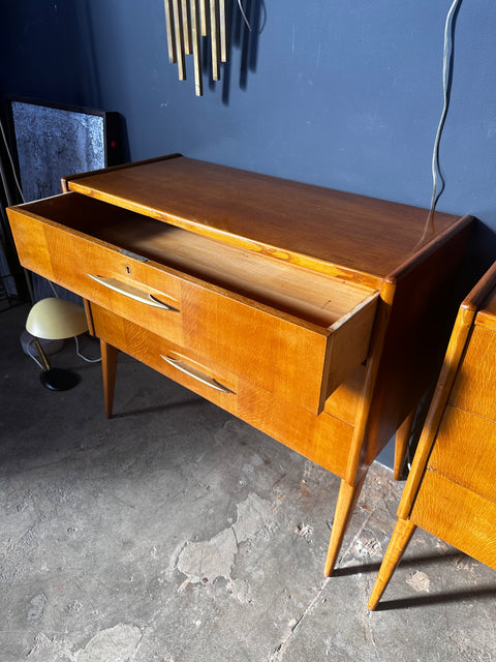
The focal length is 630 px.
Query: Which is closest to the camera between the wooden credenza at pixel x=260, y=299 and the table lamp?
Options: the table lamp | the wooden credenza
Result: the wooden credenza
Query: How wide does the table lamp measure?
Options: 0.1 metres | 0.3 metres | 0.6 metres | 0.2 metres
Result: 0.2 metres
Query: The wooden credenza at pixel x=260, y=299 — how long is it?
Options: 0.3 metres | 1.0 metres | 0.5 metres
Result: 1.0 metres
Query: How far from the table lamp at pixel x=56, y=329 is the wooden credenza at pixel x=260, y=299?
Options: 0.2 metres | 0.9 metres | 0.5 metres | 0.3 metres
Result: 0.9 metres
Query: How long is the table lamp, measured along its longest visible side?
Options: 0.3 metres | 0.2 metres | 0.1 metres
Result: 0.3 metres
